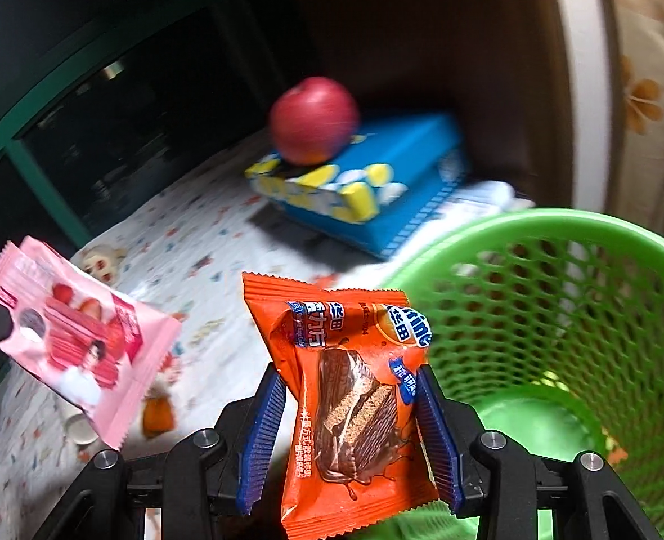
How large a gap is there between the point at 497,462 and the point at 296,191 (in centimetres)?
31.3

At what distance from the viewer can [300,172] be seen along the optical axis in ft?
1.143

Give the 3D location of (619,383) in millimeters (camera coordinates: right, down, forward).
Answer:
(268, 103, 228)

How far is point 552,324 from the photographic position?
27.1 centimetres

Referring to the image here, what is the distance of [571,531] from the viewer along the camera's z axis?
4.5 centimetres

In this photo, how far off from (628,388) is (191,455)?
344 mm

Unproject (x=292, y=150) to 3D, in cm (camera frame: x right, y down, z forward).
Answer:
(-3.8, -11.5, 32.1)

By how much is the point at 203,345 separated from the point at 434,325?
0.248 m

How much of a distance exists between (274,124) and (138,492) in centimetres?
32.2

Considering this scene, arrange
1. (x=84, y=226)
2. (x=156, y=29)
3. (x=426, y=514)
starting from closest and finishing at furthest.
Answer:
1. (x=426, y=514)
2. (x=156, y=29)
3. (x=84, y=226)

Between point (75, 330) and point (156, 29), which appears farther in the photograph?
point (156, 29)

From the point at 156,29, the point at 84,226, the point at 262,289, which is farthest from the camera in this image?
the point at 84,226

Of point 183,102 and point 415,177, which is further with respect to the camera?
point 183,102

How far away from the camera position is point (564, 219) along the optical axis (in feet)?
0.686

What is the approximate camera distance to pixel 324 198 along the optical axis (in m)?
0.307

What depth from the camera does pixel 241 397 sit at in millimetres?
281

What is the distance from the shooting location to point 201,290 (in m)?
0.443

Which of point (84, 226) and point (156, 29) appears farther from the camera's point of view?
point (84, 226)

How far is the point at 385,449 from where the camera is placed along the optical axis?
0.102 m

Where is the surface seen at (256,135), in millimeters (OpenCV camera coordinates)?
(-191, -338, 816)

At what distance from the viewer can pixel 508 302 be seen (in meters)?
0.270

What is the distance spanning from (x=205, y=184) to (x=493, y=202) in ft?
2.161

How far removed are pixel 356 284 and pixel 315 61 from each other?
0.589 m
